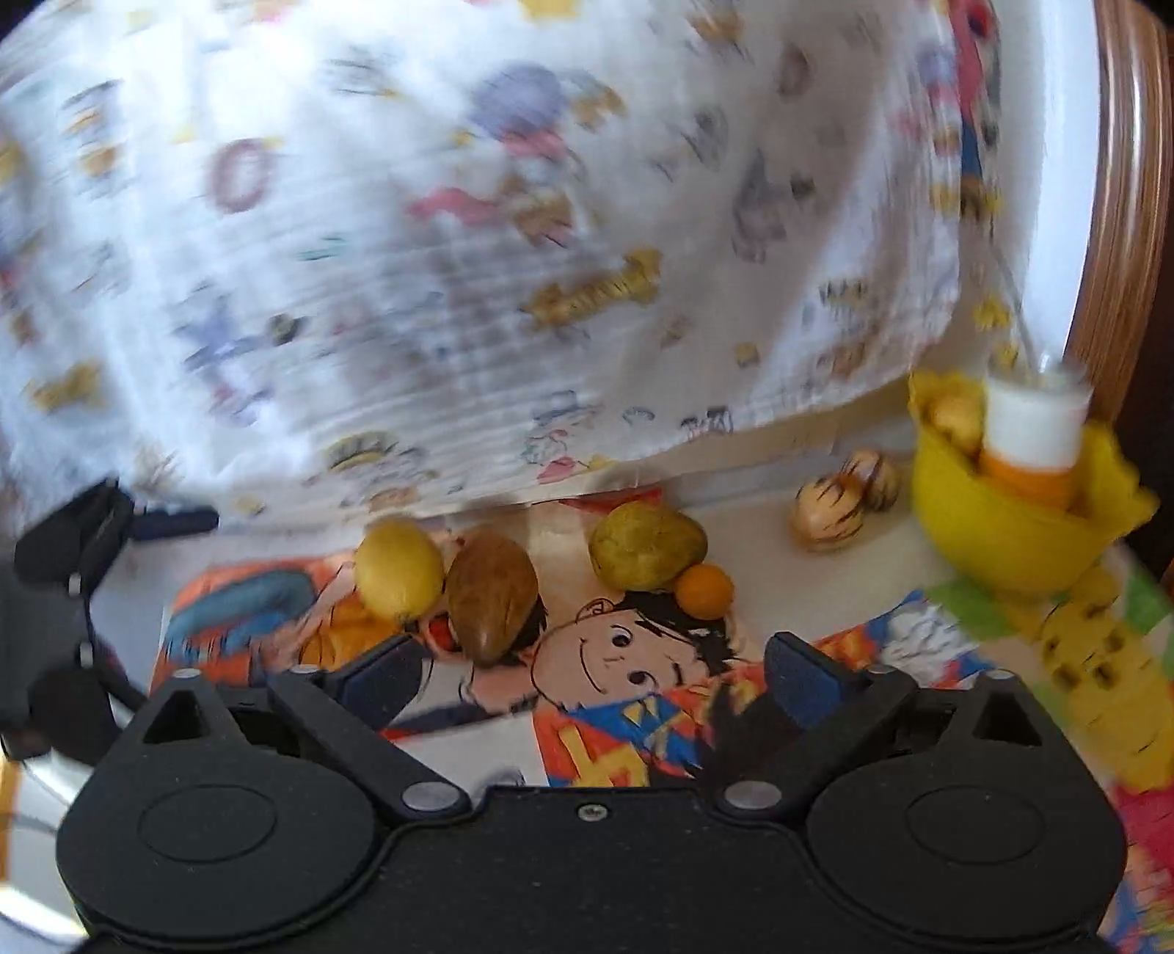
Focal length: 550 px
Is the bowl near (x=1021, y=548) on the right-hand or left-hand side of the brown fruit near (x=491, y=584) in this picture?
(A) left (B) right
B
The lemon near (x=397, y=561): which way does the bowl near (x=1021, y=548) have to move to get there, right or left?
(A) right (B) left
B
Does the brown fruit near (x=491, y=584) measure less than 3 inches in width?
(A) Yes (B) No
A
